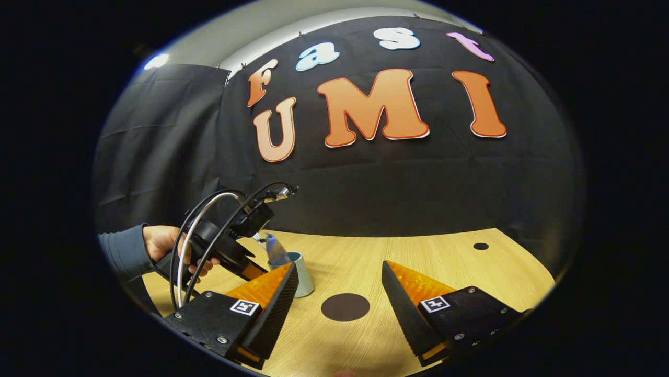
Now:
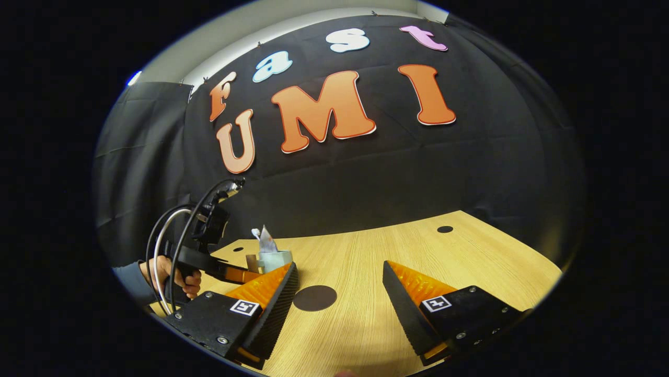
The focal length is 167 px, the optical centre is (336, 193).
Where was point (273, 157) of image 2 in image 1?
[314, 150]
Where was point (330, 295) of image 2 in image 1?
[362, 305]
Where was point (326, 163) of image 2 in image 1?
[372, 163]
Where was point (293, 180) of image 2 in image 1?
[334, 176]
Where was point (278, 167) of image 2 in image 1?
[319, 160]
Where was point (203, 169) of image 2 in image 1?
[235, 154]
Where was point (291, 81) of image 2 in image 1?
[339, 73]
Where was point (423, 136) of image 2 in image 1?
[474, 148]
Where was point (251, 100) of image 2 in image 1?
[294, 89]
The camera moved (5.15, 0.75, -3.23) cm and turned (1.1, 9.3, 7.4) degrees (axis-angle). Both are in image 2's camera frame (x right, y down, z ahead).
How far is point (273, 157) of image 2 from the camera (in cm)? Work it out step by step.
Match in image 1: (314, 150)
Lens distortion: too large to triangulate
Estimated depth ≈ 64.6 cm
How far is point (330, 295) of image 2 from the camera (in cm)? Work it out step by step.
Match in image 1: (362, 305)
Lens distortion: too large to triangulate
Estimated depth ≈ 27.4 cm
